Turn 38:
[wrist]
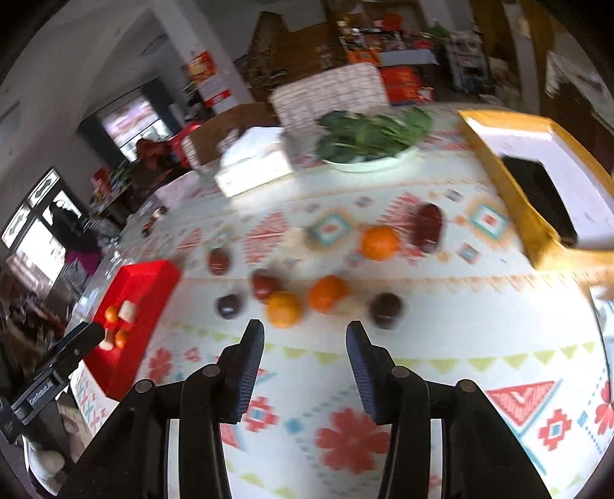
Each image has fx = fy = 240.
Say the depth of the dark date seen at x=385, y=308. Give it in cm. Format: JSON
{"answer_cm": 16.5}

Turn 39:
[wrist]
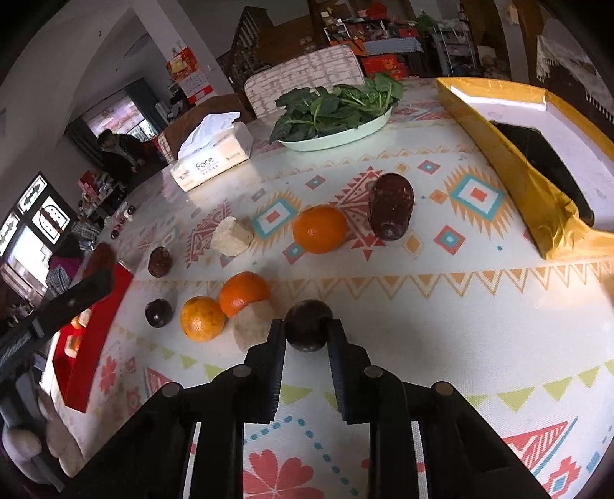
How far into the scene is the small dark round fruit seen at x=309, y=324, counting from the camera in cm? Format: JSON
{"answer_cm": 11.7}

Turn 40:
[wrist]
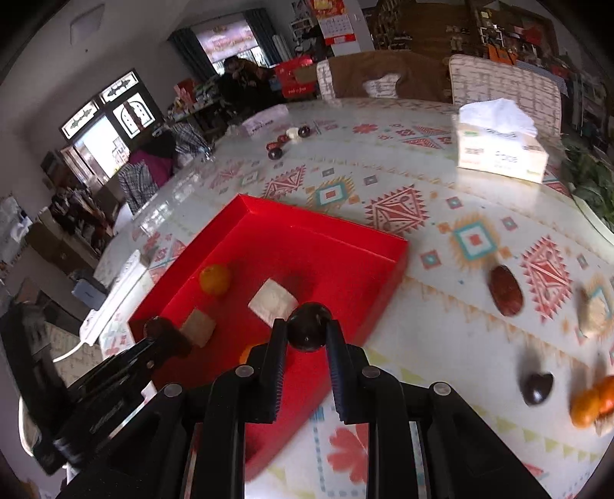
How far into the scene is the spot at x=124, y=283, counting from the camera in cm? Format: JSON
{"answer_cm": 32.9}

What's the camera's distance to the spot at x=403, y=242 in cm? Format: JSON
{"answer_cm": 17.5}

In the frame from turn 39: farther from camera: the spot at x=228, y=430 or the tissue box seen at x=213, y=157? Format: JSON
{"answer": "tissue box seen at x=213, y=157"}

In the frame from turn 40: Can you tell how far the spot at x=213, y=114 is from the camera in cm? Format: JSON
{"answer_cm": 307.0}

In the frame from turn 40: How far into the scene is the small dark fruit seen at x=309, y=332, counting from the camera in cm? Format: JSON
{"answer_cm": 11.4}

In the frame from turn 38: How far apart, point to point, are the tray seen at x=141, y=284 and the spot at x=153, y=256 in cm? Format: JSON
{"answer_cm": 8.3}

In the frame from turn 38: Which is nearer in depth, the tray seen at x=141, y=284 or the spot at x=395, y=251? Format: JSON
{"answer": "spot at x=395, y=251"}

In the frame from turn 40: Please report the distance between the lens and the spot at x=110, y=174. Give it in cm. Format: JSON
{"answer_cm": 333.3}

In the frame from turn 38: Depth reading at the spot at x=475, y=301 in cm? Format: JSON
{"answer_cm": 15.4}

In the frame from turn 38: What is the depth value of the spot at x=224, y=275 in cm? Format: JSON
{"answer_cm": 30.0}

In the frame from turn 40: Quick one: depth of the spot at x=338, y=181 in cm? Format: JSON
{"answer_cm": 31.1}

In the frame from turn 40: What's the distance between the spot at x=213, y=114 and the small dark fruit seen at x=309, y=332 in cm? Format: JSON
{"answer_cm": 413.2}

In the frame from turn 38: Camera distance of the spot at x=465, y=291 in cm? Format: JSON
{"answer_cm": 16.4}

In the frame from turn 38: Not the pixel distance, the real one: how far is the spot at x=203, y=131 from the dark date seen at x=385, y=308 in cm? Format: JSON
{"answer_cm": 107.0}

